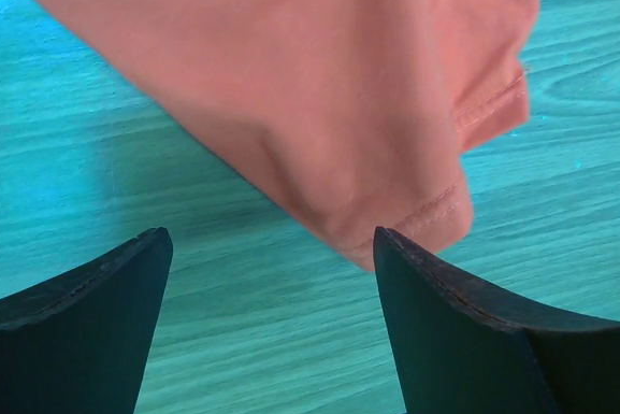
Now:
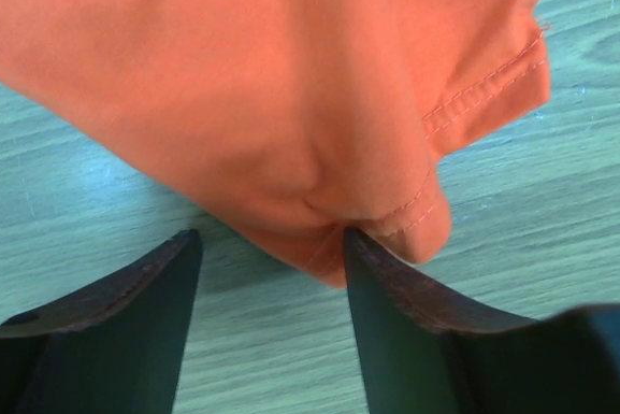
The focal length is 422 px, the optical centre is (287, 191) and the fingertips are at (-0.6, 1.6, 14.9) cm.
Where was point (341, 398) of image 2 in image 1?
[346, 370]
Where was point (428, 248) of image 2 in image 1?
[445, 240]
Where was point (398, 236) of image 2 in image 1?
[422, 228]
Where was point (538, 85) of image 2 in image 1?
[521, 110]
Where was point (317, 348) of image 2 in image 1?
[333, 323]
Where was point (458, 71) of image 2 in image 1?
[464, 95]
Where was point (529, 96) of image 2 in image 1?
[513, 117]
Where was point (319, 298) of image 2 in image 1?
[341, 277]
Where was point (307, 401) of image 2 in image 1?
[318, 373]
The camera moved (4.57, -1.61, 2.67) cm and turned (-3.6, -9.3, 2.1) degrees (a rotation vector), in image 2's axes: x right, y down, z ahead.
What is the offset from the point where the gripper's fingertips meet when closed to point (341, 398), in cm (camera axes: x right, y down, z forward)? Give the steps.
Same point in image 1: (346, 370)
Lens distortion: small
With the camera's turn undone = (346, 370) rotated by (3.6, 9.3, -2.1) degrees = (422, 342)
Parallax in x = 422 − 341 = 81 px
Pixels from centre = 422 − 287 = 135 px
Depth = (focal length × move right − pixels from centre × move ahead) ÷ parallax = (422 × 4.57 − 135 × 2.67) ÷ 81 = (1928.54 − 360.45) ÷ 81 = 1568.09 ÷ 81 = 19.4 cm
Right of the camera = (x − centre x) × depth ÷ focal length = (341 − 287) × 19.4 ÷ 422 = 2.5 cm
Down from the camera = (y − centre y) × depth ÷ focal length = (398 − 191) × 19.4 ÷ 422 = 9.5 cm
Offset = (right, down, depth) − fingertips = (2.5, 9.5, 19.4) − (-0.6, 1.6, 14.9) = (3.1, 7.9, 4.5) cm
If I closed now, would that point be between the fingertips? no
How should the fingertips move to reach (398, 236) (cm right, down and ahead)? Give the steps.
Same point in image 1: (422, 228)
Lens distortion: small
With the camera's turn undone = (422, 228) rotated by (3.6, 9.3, -2.1) degrees = (503, 196)
Parallax in x = 503 − 398 = 105 px
Pixels from centre = 503 − 287 = 216 px
Depth = (focal length × move right − pixels from centre × move ahead) ÷ parallax = (422 × 4.57 − 216 × 2.67) ÷ 105 = (1928.54 − 576.72) ÷ 105 = 1351.82 ÷ 105 = 12.9 cm
Right of the camera = (x − centre x) × depth ÷ focal length = (398 − 287) × 12.9 ÷ 422 = 3.4 cm
Down from the camera = (y − centre y) × depth ÷ focal length = (236 − 191) × 12.9 ÷ 422 = 1.4 cm
Offset = (right, down, depth) − fingertips = (3.4, 1.4, 12.9) − (-0.6, 1.6, 14.9) = (4.0, -0.2, -2.0) cm
If I closed now, would that point be between the fingertips? maybe
